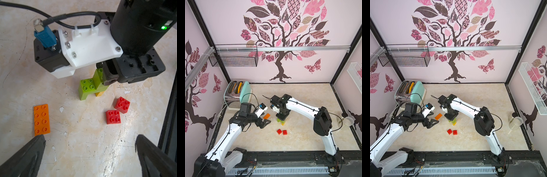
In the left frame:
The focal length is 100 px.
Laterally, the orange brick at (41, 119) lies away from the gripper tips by 10.9 cm left.
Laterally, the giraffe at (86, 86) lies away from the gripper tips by 0.4 cm left.
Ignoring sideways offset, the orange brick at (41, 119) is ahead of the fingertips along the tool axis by 10.9 cm.
